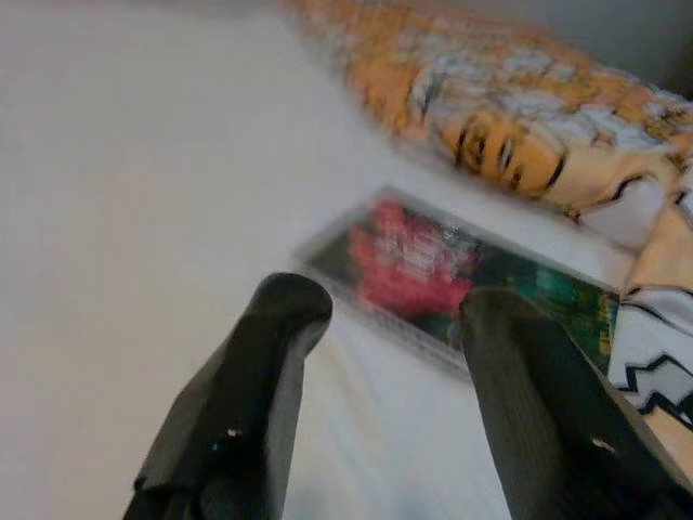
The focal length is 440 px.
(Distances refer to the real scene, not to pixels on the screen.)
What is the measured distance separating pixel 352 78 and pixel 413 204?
38.8cm

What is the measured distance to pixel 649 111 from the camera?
788 mm

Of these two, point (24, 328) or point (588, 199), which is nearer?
point (24, 328)

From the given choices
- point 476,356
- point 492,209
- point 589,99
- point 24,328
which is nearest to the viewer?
point 476,356

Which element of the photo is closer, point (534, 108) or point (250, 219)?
point (250, 219)

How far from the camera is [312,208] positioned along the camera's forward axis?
401 millimetres

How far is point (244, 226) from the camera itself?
365 millimetres

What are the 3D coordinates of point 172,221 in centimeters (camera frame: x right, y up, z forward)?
(-14.4, 3.1, 35.7)

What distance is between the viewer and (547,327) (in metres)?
0.077

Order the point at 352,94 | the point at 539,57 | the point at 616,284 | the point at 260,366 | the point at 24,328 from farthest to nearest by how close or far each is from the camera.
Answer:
the point at 539,57 → the point at 352,94 → the point at 616,284 → the point at 24,328 → the point at 260,366

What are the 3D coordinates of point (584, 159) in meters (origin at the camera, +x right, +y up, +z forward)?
(0.231, 0.099, 0.430)

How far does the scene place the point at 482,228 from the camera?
0.403m

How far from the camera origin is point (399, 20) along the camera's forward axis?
1177 millimetres

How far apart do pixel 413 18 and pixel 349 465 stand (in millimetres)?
1256

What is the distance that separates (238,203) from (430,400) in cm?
24.2

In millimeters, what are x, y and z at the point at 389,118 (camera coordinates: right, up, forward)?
(53, 187, 582)

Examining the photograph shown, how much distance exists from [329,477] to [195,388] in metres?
0.164

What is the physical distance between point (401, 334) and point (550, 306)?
0.115 metres

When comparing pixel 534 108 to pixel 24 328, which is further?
pixel 534 108

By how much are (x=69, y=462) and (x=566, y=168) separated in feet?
1.459

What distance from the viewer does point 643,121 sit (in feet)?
2.376

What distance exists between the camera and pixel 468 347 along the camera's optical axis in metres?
0.104

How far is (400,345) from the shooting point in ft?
0.913
